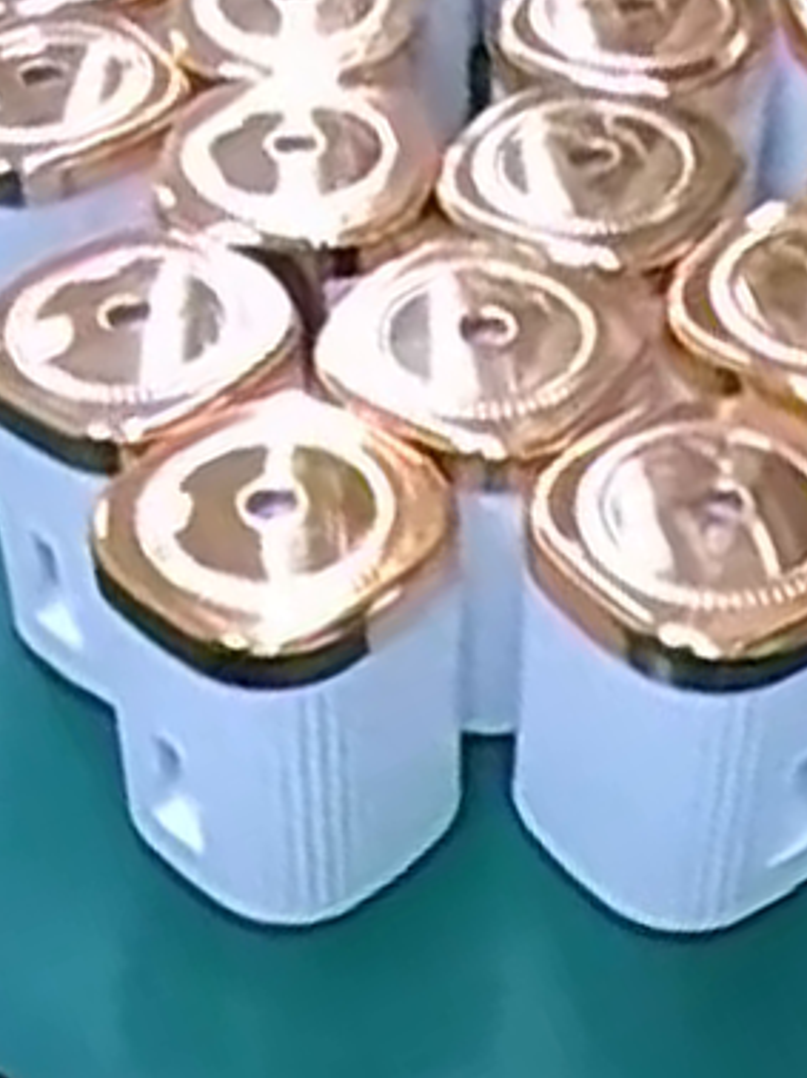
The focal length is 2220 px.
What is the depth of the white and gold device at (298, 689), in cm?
38.3
